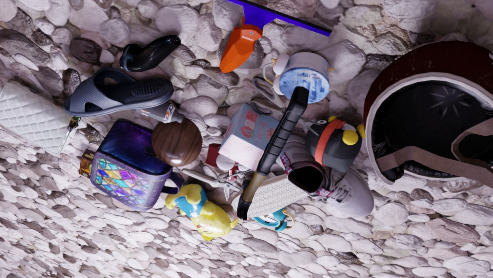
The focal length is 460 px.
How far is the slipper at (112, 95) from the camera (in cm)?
97.0
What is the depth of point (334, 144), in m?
0.852
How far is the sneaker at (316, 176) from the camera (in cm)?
96.3
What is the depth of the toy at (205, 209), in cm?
128.1
